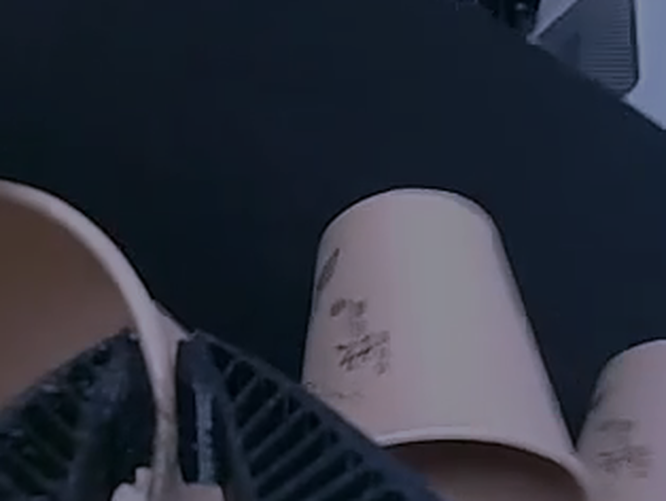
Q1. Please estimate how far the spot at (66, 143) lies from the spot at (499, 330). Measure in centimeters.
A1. 14.2 centimeters

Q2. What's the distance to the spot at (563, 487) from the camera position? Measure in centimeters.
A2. 22.8 centimeters

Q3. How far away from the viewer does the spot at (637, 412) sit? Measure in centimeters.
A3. 27.4 centimeters

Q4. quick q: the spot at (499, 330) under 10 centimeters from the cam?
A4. nope

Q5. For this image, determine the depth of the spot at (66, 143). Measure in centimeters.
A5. 28.8 centimeters

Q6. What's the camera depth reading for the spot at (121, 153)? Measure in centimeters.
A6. 29.6 centimeters

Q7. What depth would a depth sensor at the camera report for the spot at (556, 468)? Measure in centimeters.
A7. 22.7 centimeters

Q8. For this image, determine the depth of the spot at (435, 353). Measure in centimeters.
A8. 22.1 centimeters

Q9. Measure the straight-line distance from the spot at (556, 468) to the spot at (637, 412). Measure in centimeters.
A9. 5.7 centimeters

